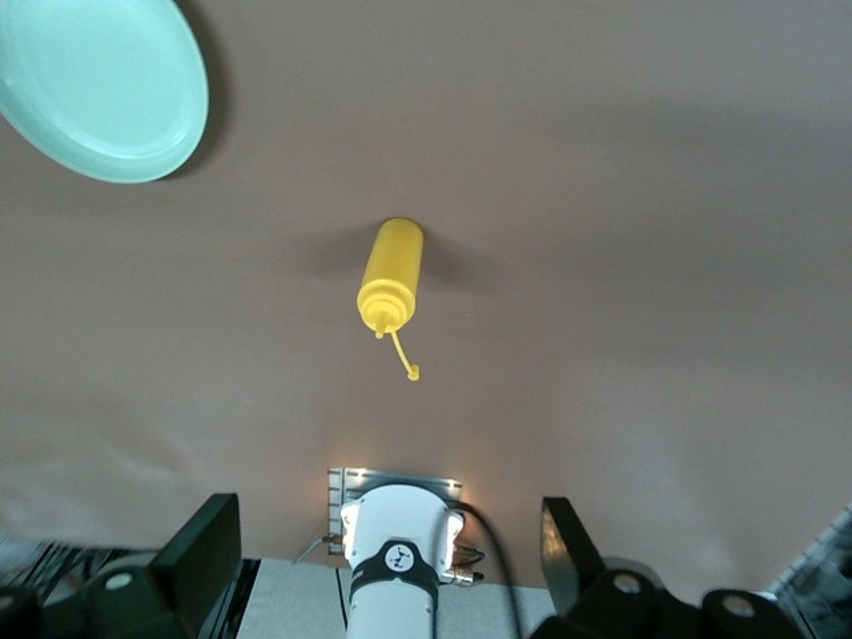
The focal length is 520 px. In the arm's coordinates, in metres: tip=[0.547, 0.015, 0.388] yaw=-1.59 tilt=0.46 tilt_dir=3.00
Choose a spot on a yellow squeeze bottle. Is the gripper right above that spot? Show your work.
Yellow squeeze bottle: at (392, 273)
Where the gripper would land: (436, 163)
Gap right in the image ≈ -0.033 m
Gap up in the image ≈ -0.060 m
Image right, in the arm's axes = (cos(yaw), sin(yaw)) = (cos(-1.59), sin(-1.59)) = (-0.019, -1.000)
Image up, in the arm's axes = (-sin(yaw), cos(yaw)) = (1.000, -0.019)
Move = gap right · image right + gap up · image up = -0.033 · (-0.019, -1.000) + (-0.060) · (1.000, -0.019) = (-0.059, 0.034) m
Goal = tip + move = (0.547, 0.015) + (-0.059, 0.034) = (0.488, 0.049) m
Length of the move = √((-0.059)² + 0.034²) = 0.068 m
Lined up (within 0.02 m)? 0.068 ≥ 0.02, so no
